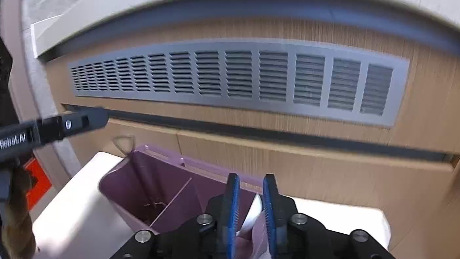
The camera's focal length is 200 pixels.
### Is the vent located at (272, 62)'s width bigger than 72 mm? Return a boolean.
False

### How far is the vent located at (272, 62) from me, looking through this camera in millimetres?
The distance from the camera to the vent located at (272, 62) is 199 mm.

